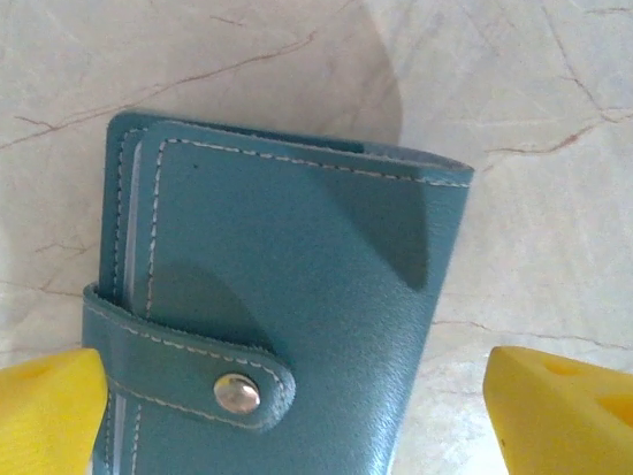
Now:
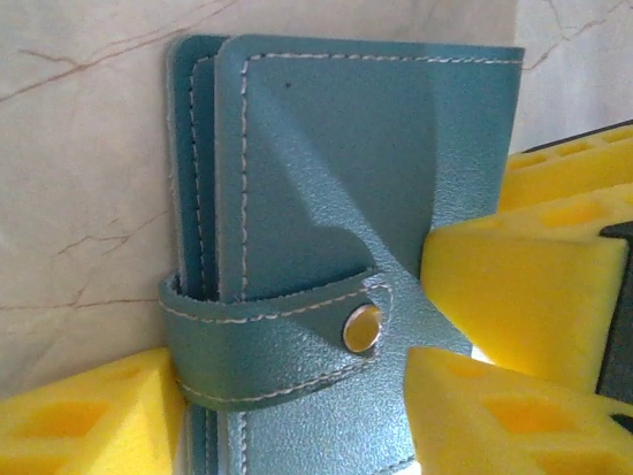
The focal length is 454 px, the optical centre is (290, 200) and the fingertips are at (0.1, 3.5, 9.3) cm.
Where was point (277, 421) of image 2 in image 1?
[168, 430]
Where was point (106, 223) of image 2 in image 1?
[69, 237]
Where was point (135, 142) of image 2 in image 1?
[90, 182]
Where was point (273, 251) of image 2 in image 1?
[174, 291]
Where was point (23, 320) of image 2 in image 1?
[10, 291]
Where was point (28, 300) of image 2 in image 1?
[13, 279]
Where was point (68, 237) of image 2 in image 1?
[42, 241]
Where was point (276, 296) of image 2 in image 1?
[165, 325]
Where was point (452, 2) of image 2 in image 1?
[418, 83]
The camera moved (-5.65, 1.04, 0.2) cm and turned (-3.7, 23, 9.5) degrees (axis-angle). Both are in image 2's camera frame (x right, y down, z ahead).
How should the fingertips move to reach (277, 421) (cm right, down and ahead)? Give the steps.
Match in image 1: (168, 430)
Lens distortion: small
Corrected for the turn = (168, 430) rotated by (3.7, -23, -9.5) degrees = (-6, 471)
Shift in x = -6 - 277 = -283 px
Pixels from centre = -6 - 290 = -296 px
Depth = (focal length * move right - pixels from centre * move ahead) / shift = (454 * (-5.65) - (-296) * 0.2) / (-283) = (-2565.1 - (-59.2)) / (-283) = -2505.9 / (-283) = 8.9 cm
Right of the camera = (x - centre x) * depth / focal length = (277 - 290) * 8.9 / 454 = -0.3 cm
Down from the camera = (y - centre y) * depth / focal length = (421 - 200) * 8.9 / 454 = 4.3 cm
From the fingertips = (right, down, depth) - fingertips = (-0.3, 4.3, 8.9) - (0.1, 3.5, 9.3) = (-0.4, 0.8, -0.4) cm
Between the fingers? yes
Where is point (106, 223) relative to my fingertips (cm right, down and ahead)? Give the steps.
Match in image 1: (69, 237)
Lens distortion: small
Corrected for the turn = (69, 237) rotated by (3.7, -23, -9.5) degrees = (-215, 283)
Shift in x = -215 - 106 = -321 px
Pixels from centre = -215 - 290 = -505 px
Depth = (focal length * move right - pixels from centre * move ahead) / shift = (454 * (-5.65) - (-505) * 0.2) / (-321) = (-2565.1 - (-101)) / (-321) = -2464.1 / (-321) = 7.7 cm
Right of the camera = (x - centre x) * depth / focal length = (106 - 290) * 7.7 / 454 = -3.1 cm
Down from the camera = (y - centre y) * depth / focal length = (223 - 200) * 7.7 / 454 = 0.4 cm
From the fingertips = (right, down, depth) - fingertips = (-3.1, 0.4, 7.7) - (0.1, 3.5, 9.3) = (-3.2, -3.1, -1.6) cm
Between the fingers? no
